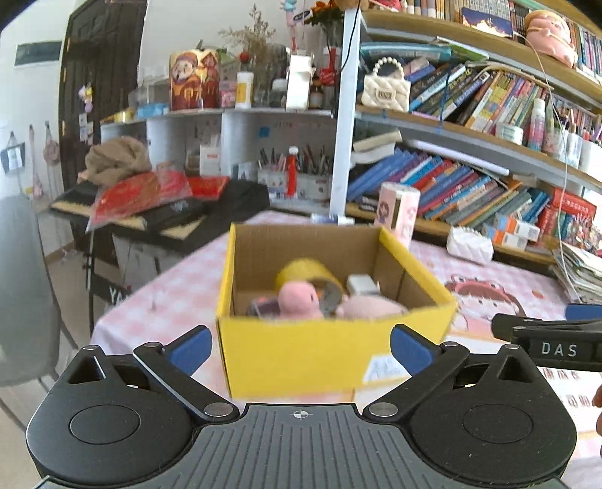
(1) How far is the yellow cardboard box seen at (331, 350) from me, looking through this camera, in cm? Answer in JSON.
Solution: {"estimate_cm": 24.5}
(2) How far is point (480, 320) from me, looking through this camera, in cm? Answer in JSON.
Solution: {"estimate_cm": 41.0}
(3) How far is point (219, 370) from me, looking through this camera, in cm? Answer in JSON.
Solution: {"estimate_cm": 29.8}
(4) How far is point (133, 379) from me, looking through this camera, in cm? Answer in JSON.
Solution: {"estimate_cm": 7.8}
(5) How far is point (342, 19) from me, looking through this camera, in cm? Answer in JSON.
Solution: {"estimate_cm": 58.7}
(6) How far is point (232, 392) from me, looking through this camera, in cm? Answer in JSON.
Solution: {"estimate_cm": 25.7}
